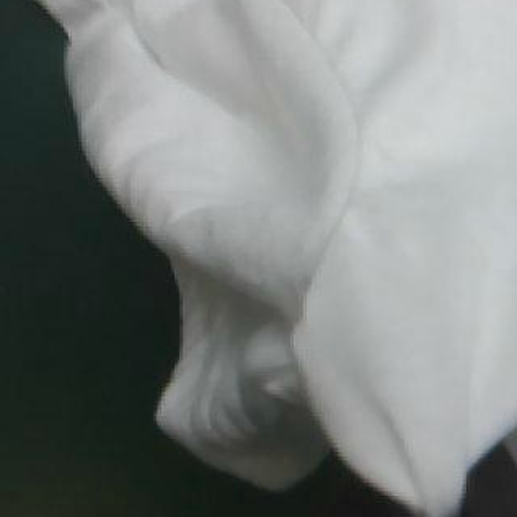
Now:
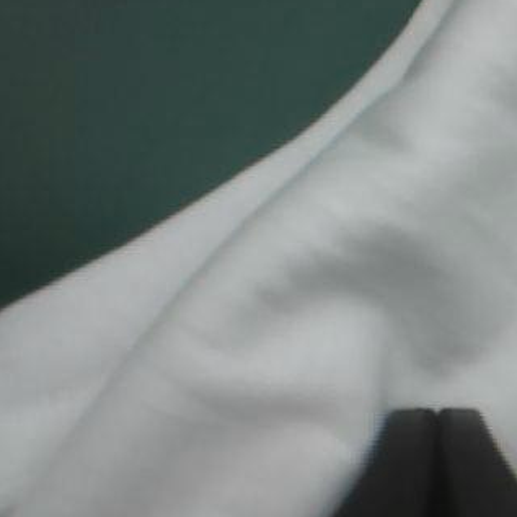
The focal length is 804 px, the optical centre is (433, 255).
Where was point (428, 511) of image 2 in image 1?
on the gripper
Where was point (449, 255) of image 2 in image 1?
out of view
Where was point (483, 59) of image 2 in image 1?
out of view
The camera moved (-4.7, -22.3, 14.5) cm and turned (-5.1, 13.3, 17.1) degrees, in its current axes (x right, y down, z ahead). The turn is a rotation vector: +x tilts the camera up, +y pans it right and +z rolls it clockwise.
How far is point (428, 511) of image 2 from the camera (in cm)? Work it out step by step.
Same point in image 1: it moves with the camera, so can't triangulate
Depth by eye ≈ 9.3 cm
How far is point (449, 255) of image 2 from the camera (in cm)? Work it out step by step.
Same point in image 1: out of view, so can't triangulate
Depth by eye ≈ 11.9 cm
